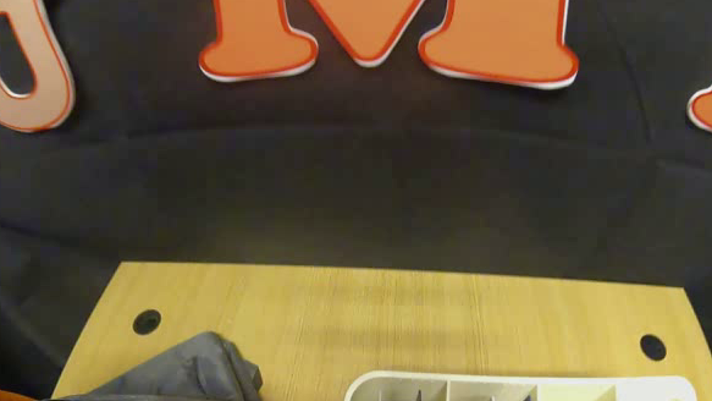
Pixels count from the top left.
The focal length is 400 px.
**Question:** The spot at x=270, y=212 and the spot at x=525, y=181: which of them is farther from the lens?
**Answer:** the spot at x=270, y=212

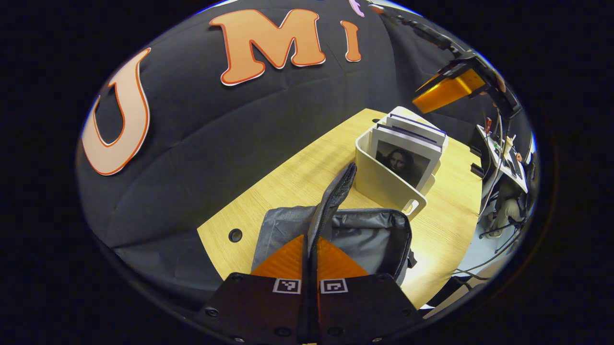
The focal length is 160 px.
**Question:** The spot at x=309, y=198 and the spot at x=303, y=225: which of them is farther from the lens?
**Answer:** the spot at x=309, y=198

